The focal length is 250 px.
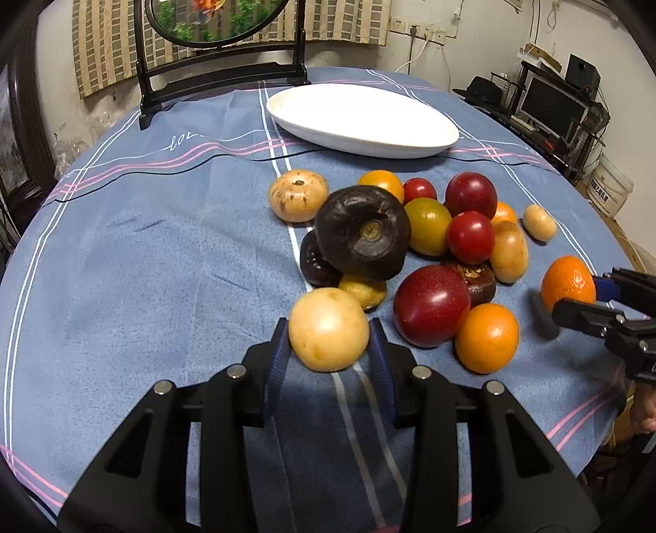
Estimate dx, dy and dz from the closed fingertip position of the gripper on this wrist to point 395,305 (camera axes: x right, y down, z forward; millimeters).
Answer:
(34, -13, -11)

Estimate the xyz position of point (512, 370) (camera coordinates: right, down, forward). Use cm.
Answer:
(10.8, 6.5, 10.8)

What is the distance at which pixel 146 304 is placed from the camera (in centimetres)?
12.7

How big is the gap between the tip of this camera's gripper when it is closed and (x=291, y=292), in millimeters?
28

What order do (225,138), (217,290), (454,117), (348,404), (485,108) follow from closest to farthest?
(348,404)
(217,290)
(225,138)
(454,117)
(485,108)

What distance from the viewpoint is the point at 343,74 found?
0.52 metres

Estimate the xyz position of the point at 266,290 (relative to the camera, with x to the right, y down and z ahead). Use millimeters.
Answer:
(-36, 17, 142)

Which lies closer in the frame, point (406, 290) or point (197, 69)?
point (406, 290)

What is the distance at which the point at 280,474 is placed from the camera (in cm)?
7.9

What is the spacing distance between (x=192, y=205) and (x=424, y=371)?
0.671 feet

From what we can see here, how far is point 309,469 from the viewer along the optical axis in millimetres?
82

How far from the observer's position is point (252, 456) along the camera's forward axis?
83mm

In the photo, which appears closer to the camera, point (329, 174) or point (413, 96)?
point (329, 174)

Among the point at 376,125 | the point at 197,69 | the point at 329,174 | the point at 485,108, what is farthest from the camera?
the point at 485,108

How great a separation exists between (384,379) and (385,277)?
5.2 centimetres

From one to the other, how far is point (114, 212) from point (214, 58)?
403mm

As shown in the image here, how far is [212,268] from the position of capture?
148 millimetres

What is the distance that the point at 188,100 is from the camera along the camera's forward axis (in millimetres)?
409

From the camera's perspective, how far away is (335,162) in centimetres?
24.1

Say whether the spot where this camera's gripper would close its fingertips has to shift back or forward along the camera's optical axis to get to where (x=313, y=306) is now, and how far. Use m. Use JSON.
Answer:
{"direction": "back", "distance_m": 0.025}

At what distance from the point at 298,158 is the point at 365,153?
0.07 metres

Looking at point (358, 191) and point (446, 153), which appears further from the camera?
point (446, 153)

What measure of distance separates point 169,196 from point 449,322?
237 millimetres

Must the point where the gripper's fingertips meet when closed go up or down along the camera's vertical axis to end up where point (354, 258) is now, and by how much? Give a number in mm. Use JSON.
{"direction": "up", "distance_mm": 35}

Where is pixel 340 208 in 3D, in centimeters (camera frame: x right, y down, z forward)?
(0.5, -2.3, 11.2)

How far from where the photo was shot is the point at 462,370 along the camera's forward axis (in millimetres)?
112

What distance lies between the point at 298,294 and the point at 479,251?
4.25 inches
